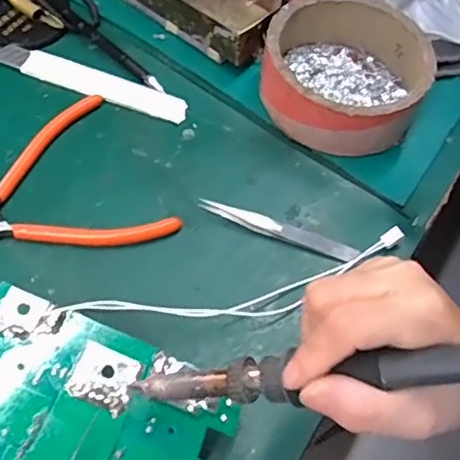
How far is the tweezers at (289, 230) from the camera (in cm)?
39.6
